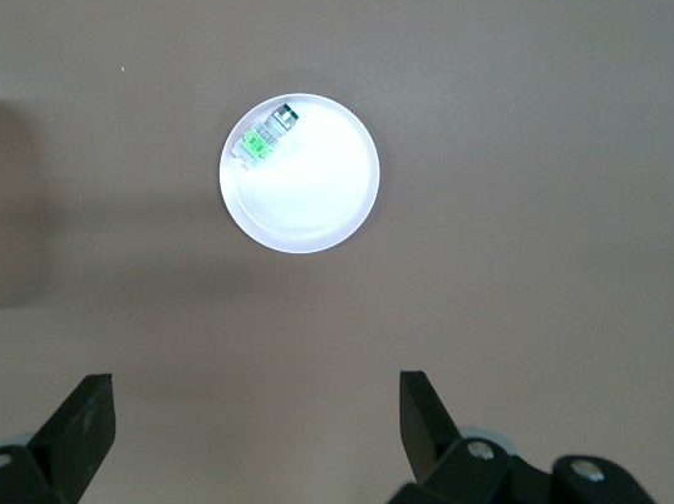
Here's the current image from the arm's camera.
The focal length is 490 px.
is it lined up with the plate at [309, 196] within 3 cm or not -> Nope
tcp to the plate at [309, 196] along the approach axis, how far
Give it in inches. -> ~16.5 in
